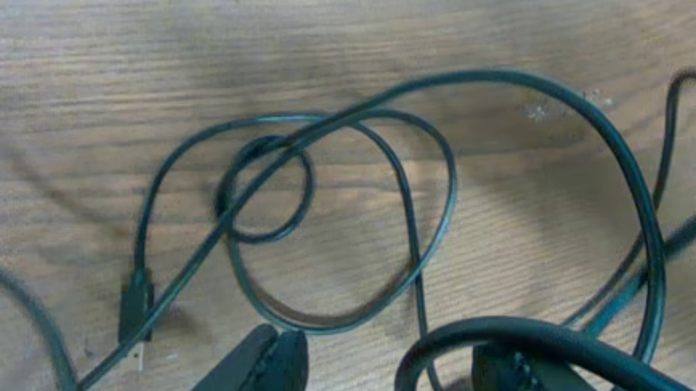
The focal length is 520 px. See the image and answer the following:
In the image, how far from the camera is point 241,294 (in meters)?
0.279

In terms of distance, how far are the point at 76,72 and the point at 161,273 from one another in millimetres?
122

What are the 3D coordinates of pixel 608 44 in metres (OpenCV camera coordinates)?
(0.220, -0.128, 0.416)

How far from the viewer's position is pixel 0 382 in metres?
0.242

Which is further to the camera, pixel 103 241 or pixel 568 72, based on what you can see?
pixel 568 72

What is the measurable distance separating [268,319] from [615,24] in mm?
376

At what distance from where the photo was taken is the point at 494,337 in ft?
0.294

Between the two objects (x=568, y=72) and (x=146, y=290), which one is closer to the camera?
(x=146, y=290)

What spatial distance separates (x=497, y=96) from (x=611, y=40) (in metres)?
0.141

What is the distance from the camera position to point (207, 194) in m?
0.291

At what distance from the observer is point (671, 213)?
1.220 feet

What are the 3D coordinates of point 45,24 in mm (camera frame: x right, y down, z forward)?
(-169, -96, 300)

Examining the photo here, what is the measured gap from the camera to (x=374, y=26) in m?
0.358

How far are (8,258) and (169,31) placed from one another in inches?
5.94

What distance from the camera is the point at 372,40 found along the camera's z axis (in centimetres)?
35.4

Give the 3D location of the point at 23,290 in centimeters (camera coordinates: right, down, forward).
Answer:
(-15.0, 4.4, 25.5)

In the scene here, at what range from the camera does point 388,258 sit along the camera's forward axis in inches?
12.00

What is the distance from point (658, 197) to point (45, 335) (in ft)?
1.301

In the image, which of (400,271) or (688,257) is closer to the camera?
(400,271)

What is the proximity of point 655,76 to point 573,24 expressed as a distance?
85 mm

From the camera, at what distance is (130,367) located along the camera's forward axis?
0.838ft

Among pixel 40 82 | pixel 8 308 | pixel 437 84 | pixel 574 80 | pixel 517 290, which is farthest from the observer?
pixel 574 80

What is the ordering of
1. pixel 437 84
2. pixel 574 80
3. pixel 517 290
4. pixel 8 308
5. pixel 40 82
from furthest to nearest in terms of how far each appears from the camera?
pixel 574 80, pixel 437 84, pixel 517 290, pixel 40 82, pixel 8 308
